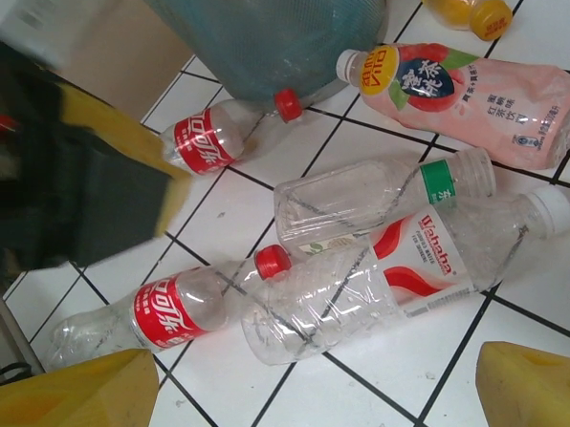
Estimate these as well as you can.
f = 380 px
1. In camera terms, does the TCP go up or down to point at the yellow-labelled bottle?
up
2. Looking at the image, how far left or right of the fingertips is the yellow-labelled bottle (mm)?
right 147 millimeters
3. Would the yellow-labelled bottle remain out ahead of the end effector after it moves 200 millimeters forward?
yes
